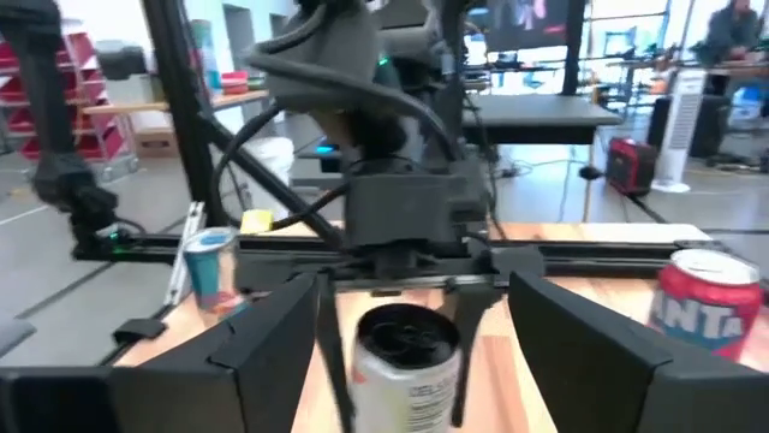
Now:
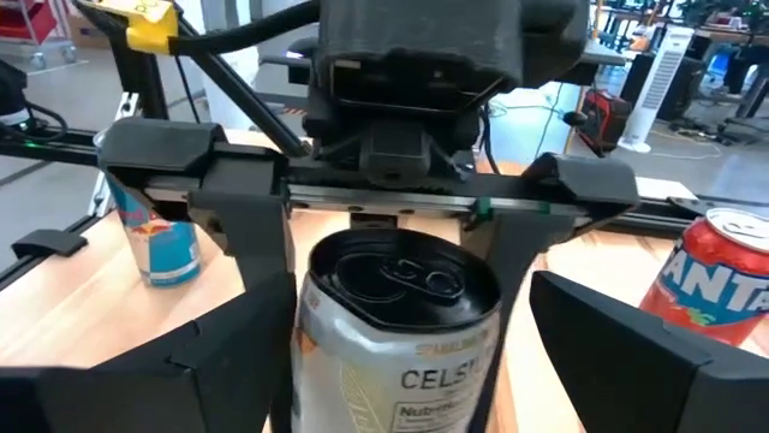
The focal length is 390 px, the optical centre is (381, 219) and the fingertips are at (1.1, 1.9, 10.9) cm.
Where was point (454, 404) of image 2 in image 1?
[439, 402]
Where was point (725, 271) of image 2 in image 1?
[694, 304]
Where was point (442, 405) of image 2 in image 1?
[432, 403]
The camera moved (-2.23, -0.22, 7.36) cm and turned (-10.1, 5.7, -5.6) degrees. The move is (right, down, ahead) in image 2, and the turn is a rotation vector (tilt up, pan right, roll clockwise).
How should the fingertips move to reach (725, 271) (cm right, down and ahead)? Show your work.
Same point in image 1: (694, 304)
Lens distortion: small
Corrected for the turn = (694, 304) rotated by (10.1, -5.7, 5.6) degrees = (622, 256)
Parallax in x = 622 - 725 = -103 px
Pixels from centre = 622 - 381 = 241 px
Depth = (focal length * move right - pixels from centre * move ahead) / parallax = (390 * (-2.23) - 241 * 7.36) / (-103) = (-869.7 - 1773.76) / (-103) = -2643.46 / (-103) = 25.7 cm
Right of the camera: about 23.0 cm
Down from the camera: about 3.5 cm
Offset = (right, down, depth) - fingertips = (23.0, 3.5, 25.7) - (1.1, 1.9, 10.9) = (21.9, 1.6, 14.8) cm
Between the fingers? no
